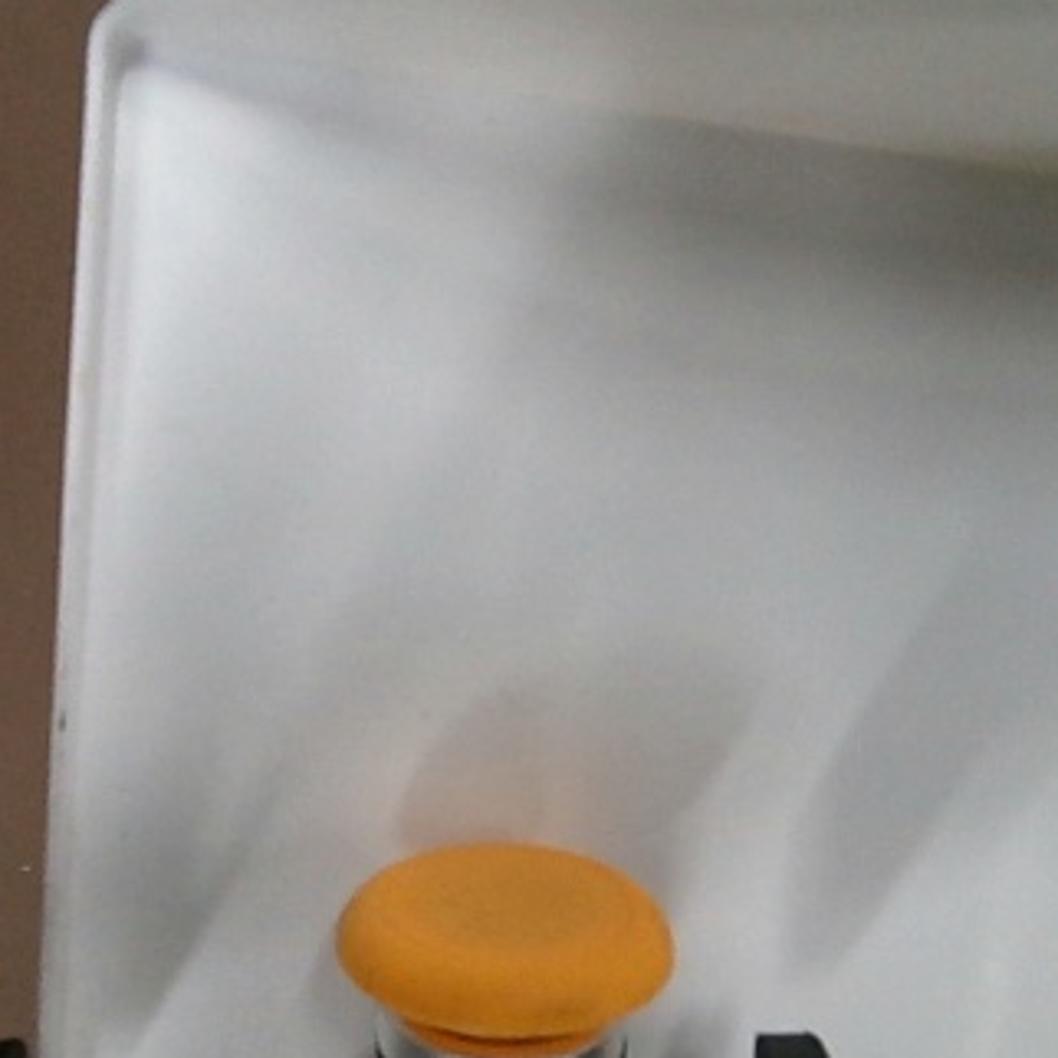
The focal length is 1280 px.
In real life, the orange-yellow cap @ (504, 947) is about 0.040 meters long.
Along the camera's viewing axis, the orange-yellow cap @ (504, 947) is 0.150 meters out.
